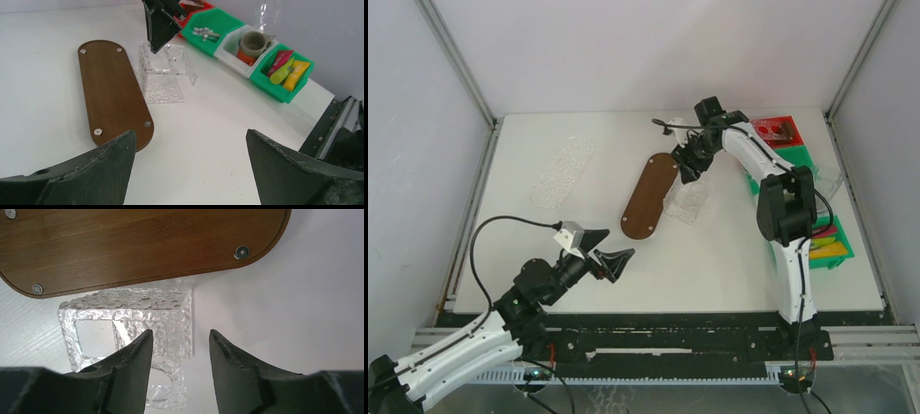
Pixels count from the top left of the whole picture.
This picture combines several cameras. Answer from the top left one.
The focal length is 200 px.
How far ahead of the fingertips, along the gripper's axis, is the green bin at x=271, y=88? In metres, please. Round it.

Approximately 0.29 metres.

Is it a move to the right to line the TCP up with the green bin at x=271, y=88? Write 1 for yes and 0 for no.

1

